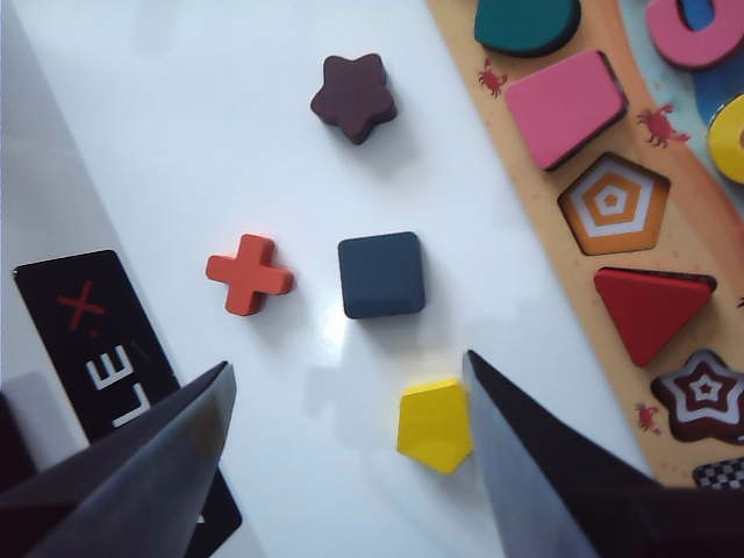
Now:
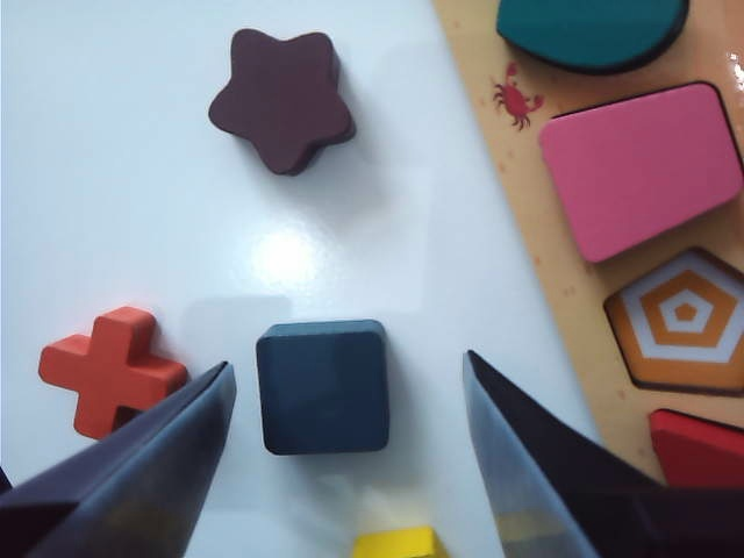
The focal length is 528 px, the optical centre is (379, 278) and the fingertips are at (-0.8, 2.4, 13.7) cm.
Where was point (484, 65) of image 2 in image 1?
[471, 62]
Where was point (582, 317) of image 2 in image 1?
[546, 213]
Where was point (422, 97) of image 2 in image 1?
[436, 86]
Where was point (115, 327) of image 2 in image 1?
[254, 239]
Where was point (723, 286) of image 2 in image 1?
[631, 178]
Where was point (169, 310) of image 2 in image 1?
[282, 237]
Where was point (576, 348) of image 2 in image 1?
[544, 235]
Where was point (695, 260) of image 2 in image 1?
[612, 164]
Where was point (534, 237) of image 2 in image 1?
[510, 164]
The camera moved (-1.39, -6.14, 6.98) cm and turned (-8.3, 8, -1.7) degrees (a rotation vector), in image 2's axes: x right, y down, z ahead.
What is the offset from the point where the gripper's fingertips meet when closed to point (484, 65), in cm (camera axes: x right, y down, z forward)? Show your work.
Same point in image 1: (471, 62)
Lens distortion: small
Corrected for the turn = (471, 62) rotated by (8.3, -8, 1.7) degrees = (408, -27)
Parallax in y = -27 - 65 = -92 px
Pixels from centre = -27 - 278 = -305 px
Depth = (focal length · move down - pixels from centre · move ahead) / parallax = (528 · (-6.14) - (-305) · 6.98) / (-92) = (-3241.92 - (-2128.9)) / (-92) = -1113.02 / (-92) = 12.1 cm
Right of the camera = (x - centre x) · depth / focal length = (484 - 379) · 12.1 / 528 = 2.4 cm
Down from the camera = (y - centre y) · depth / focal length = (65 - 278) · 12.1 / 528 = -4.9 cm
From the fingertips = (right, down, depth) - fingertips = (2.4, -4.9, 12.1) - (-0.8, 2.4, 13.7) = (3.2, -7.3, -1.6) cm
Between the fingers? no
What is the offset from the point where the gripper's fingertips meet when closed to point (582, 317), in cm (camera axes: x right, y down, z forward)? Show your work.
Same point in image 1: (546, 213)
Lens distortion: small
Corrected for the turn = (546, 213) rotated by (8.3, -8, 1.7) degrees = (474, 141)
Parallax in y = 141 - 317 = -176 px
Pixels from centre = 141 - 278 = -137 px
Depth = (focal length · move down - pixels from centre · move ahead) / parallax = (528 · (-6.14) - (-137) · 6.98) / (-176) = (-3241.92 - (-956.26)) / (-176) = -2285.66 / (-176) = 13.0 cm
Right of the camera = (x - centre x) · depth / focal length = (582 - 379) · 13.0 / 528 = 5.0 cm
Down from the camera = (y - centre y) · depth / focal length = (317 - 278) · 13.0 / 528 = 1.0 cm
From the fingertips = (right, down, depth) - fingertips = (5.0, 1.0, 13.0) - (-0.8, 2.4, 13.7) = (5.8, -1.4, -0.7) cm
Between the fingers? no
